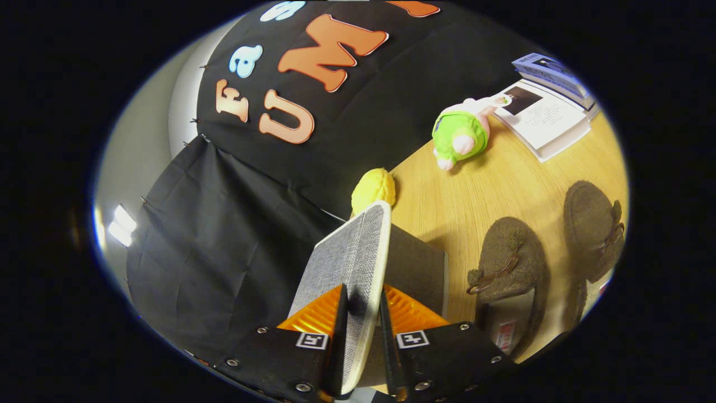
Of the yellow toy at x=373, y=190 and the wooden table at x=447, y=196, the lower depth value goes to the wooden table.
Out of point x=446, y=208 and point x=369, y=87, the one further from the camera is point x=369, y=87.
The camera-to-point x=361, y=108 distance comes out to 60.0 centimeters.
